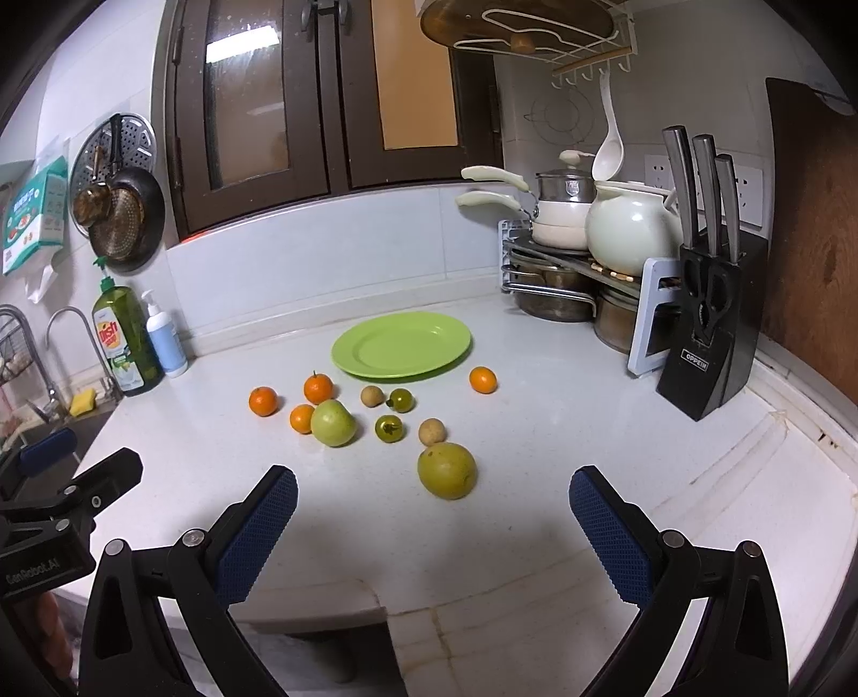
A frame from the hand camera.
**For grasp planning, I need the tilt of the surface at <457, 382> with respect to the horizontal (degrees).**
0°

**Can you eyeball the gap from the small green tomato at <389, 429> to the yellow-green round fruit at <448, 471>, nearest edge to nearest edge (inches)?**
2.7in

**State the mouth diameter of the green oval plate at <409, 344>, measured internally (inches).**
7.4in

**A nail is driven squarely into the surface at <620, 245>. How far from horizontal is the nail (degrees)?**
8°

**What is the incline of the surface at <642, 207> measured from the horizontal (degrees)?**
73°

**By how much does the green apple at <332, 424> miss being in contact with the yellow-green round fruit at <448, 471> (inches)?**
3.7in

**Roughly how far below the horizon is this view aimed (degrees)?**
27°

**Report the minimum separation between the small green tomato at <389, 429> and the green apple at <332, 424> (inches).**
0.9in

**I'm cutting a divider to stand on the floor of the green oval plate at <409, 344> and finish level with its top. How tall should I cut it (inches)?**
0.6in

